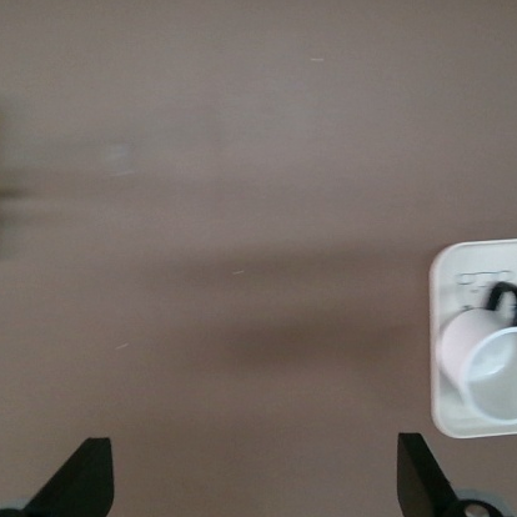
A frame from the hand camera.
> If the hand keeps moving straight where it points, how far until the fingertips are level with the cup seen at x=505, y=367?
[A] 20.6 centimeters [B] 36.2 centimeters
B
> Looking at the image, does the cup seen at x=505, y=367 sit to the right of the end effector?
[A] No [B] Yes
B
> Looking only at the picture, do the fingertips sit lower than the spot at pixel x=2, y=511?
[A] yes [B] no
B
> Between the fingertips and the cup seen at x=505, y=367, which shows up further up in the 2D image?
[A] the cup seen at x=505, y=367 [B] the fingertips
A
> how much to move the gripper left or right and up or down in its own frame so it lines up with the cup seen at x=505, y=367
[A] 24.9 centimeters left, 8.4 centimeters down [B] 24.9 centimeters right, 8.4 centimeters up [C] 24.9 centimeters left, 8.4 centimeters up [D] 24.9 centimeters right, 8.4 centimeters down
D
